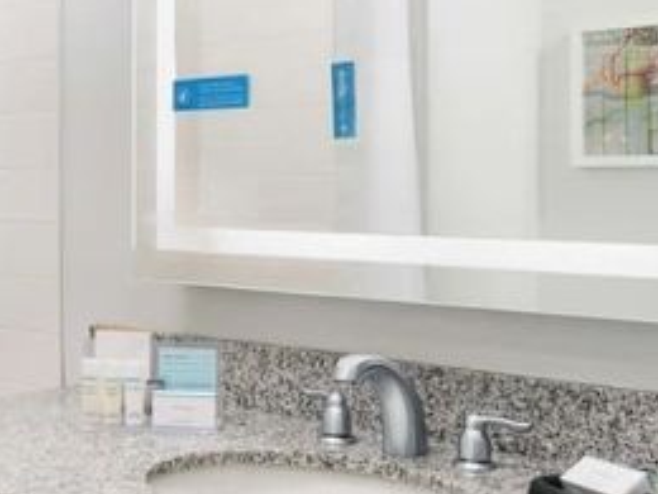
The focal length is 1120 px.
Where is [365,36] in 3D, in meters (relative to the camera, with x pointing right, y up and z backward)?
(0.05, 0.29, -1.55)

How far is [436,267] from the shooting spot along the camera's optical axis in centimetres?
149

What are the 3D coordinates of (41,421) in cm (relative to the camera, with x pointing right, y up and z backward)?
(-40, -25, -154)

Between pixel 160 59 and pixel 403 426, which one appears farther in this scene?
pixel 160 59

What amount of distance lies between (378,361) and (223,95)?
19.7 inches

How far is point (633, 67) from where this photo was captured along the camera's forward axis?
1.36m

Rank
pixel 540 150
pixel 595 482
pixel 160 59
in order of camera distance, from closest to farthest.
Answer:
1. pixel 595 482
2. pixel 540 150
3. pixel 160 59

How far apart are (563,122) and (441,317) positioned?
295 mm

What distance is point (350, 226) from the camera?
1.57m

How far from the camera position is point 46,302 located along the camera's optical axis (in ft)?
6.40

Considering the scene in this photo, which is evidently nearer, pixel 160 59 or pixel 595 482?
pixel 595 482

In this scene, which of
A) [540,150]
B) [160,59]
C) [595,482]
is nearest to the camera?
[595,482]

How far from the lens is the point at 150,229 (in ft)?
5.72

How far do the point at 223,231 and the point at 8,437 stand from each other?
452mm

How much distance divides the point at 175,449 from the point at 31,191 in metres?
0.73

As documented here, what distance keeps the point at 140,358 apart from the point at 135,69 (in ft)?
1.56

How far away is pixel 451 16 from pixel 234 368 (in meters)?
0.59

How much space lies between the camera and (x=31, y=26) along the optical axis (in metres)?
1.95

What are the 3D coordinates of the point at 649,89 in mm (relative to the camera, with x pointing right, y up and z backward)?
(348, 178, -1347)

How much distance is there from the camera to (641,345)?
54.7 inches

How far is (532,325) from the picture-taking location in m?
1.46

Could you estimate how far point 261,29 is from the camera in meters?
1.65
